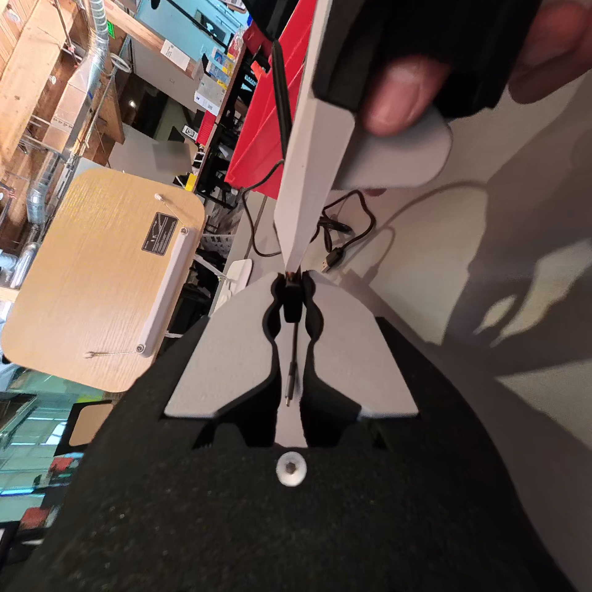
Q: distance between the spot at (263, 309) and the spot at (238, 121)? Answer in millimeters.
Roughly 5834 mm in a straight line.

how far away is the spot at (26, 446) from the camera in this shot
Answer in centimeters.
About 465.7 cm.

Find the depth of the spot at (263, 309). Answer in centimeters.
About 9.8 cm.

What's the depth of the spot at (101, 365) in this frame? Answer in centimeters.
I'd estimate 37.9 cm.

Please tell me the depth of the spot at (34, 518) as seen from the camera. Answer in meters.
I'd estimate 4.478 m.

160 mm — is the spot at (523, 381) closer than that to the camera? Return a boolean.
true

